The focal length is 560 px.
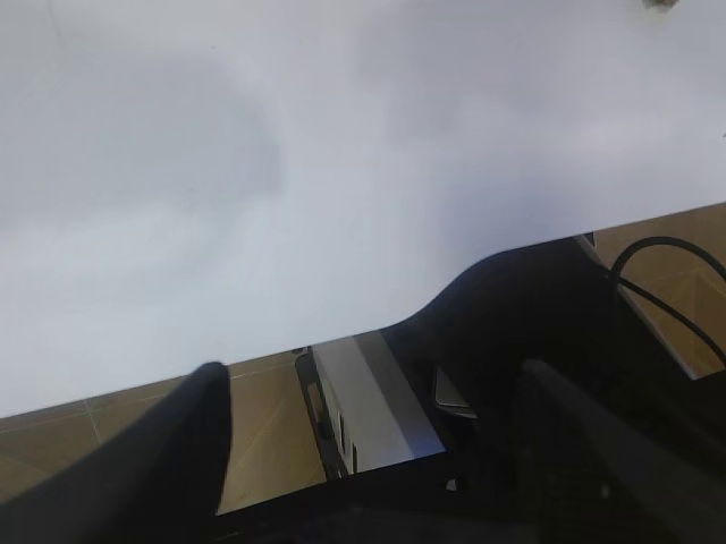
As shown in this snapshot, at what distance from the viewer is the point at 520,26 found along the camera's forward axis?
0.783 ft

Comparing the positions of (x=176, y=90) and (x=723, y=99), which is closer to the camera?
(x=176, y=90)

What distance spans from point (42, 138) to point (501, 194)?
0.636ft

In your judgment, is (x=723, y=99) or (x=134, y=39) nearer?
(x=134, y=39)

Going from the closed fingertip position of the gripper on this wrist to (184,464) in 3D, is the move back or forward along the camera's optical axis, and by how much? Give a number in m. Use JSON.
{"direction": "back", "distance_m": 0.028}

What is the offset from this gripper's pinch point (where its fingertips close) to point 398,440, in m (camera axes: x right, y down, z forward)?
(0.039, 0.191, 0.544)

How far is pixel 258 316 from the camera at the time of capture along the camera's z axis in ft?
0.838

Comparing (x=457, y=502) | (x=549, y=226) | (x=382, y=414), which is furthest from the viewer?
(x=382, y=414)

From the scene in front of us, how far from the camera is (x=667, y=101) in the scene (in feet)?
0.858

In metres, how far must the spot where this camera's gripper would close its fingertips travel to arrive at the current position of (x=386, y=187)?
0.142

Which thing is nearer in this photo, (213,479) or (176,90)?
(213,479)

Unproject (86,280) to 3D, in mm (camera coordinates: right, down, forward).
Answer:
(-116, 12, 236)

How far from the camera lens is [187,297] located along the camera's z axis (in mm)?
246

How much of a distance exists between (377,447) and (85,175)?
61.3 centimetres

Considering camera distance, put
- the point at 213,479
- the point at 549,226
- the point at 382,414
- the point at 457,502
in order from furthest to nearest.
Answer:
1. the point at 382,414
2. the point at 457,502
3. the point at 549,226
4. the point at 213,479

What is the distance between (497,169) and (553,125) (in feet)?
0.104

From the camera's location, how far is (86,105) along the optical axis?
8.54 inches

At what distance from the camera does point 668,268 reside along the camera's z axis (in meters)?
1.321

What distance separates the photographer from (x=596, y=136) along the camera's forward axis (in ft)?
0.853

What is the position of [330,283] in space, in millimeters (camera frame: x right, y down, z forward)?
(-15, 14, 257)

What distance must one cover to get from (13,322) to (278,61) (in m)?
0.155

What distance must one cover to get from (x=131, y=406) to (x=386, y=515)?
926 mm

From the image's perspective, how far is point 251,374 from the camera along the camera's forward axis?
3.671 ft

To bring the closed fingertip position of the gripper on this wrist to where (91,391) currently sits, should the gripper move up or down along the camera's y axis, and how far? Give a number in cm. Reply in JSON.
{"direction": "down", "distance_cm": 3.0}

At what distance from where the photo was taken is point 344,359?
2.736 ft

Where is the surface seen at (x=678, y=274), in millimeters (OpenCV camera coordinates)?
(745, 52, 1331)

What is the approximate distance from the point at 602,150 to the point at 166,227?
0.200 m
